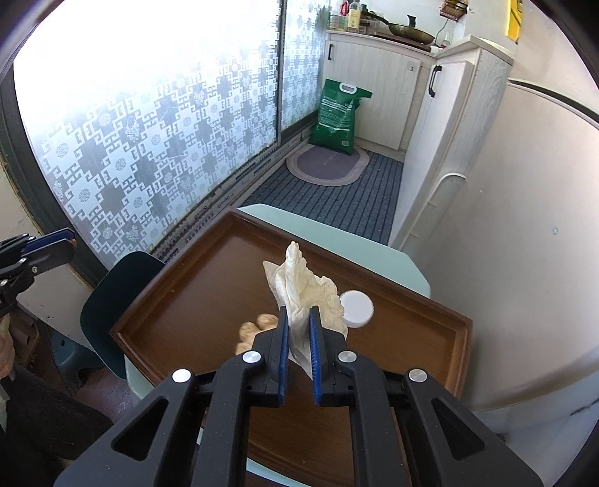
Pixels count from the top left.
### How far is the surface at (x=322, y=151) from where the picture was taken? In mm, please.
1209

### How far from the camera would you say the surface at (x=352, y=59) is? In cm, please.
88.8

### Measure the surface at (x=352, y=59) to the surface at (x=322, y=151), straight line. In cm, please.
59.4

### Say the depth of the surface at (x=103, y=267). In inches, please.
16.1

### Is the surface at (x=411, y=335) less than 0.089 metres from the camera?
no

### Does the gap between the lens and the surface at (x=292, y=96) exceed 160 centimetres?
no

